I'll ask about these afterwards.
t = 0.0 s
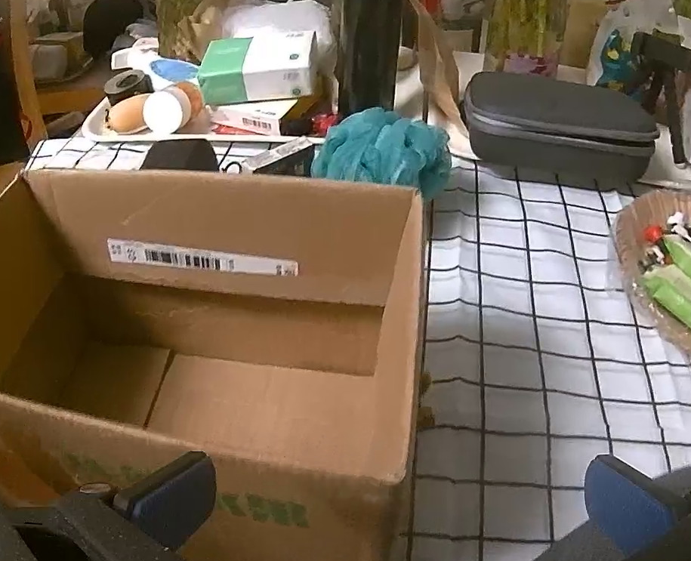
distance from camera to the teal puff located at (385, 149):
46 cm
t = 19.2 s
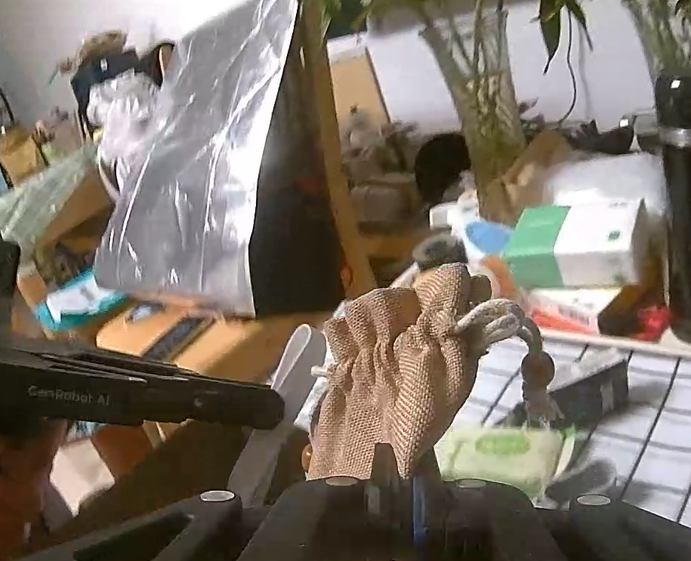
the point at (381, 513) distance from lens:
9 cm
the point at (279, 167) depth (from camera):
84 cm
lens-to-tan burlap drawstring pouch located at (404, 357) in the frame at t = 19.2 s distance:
15 cm
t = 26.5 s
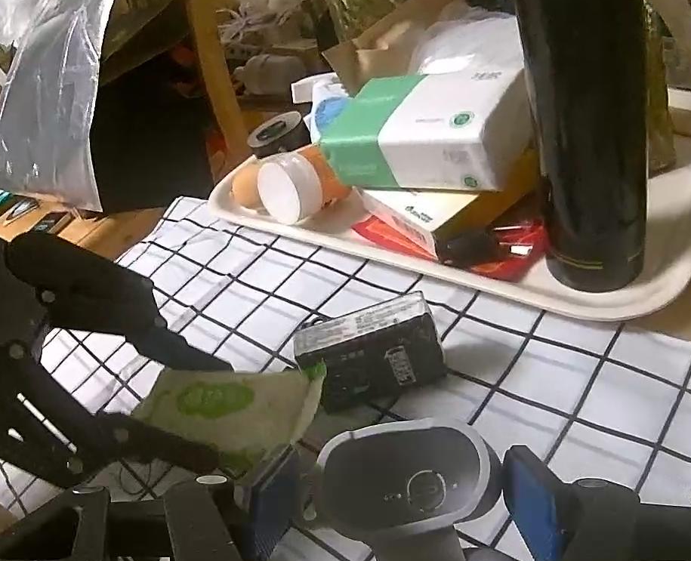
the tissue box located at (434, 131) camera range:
34 cm
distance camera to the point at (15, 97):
80 cm
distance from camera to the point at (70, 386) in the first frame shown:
39 cm
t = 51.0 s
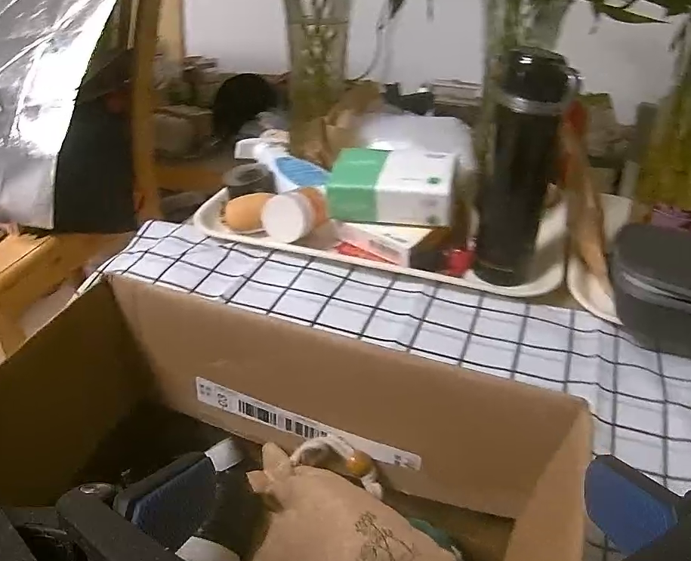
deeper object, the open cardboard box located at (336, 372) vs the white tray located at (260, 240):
The white tray
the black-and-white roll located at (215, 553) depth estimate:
23 cm
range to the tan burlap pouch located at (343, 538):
22 cm
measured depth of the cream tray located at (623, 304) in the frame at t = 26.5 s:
29 cm
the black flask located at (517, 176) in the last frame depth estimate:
51 cm
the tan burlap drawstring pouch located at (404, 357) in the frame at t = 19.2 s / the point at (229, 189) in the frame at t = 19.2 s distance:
73 cm
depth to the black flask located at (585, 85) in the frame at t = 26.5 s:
24 cm
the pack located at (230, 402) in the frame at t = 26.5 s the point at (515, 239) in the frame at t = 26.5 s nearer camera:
The pack located at (230, 402) in the frame at t = 26.5 s
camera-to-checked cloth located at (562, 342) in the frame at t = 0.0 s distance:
43 cm
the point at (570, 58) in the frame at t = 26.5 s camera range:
23 cm
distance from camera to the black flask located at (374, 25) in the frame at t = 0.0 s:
55 cm
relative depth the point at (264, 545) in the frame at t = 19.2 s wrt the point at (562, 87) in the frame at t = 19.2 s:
-103 cm
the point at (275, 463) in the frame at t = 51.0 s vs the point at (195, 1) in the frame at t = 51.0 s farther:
The point at (195, 1) in the frame at t = 51.0 s
